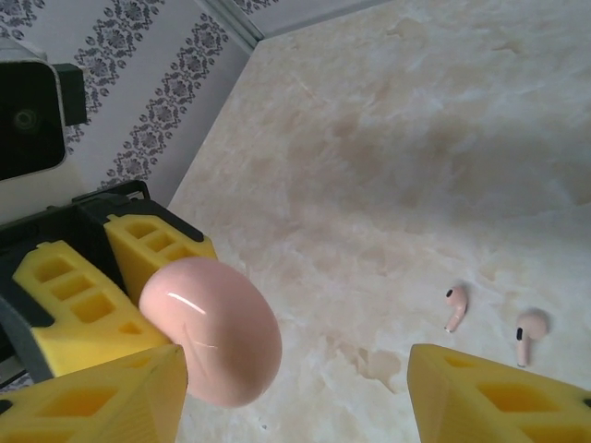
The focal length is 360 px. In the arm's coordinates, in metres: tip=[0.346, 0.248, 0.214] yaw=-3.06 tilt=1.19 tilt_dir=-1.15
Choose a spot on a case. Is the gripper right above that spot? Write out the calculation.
Case: pixel (212, 332)
Spot straight below the gripper: (507, 428)
Offset right in the image ≈ -0.016 m
Offset up in the image ≈ 0.007 m
Image right, in the arm's axes = (cos(yaw), sin(yaw)) = (cos(-3.06), sin(-3.06)) = (-0.997, -0.082)
Image up, in the arm's axes = (-sin(yaw), cos(yaw)) = (0.082, -0.997)
Move = offset right × image right + offset up × image up = -0.016 × (-0.997, -0.082) + 0.007 × (0.082, -0.997) = (0.017, -0.006) m
Goal = tip + move = (0.346, 0.248) + (0.017, -0.006) = (0.363, 0.242) m
Length of the move = √(0.017² + (-0.006)²) = 0.018 m
Lined up (within 0.02 m)? 0.018 < 0.02, so yes
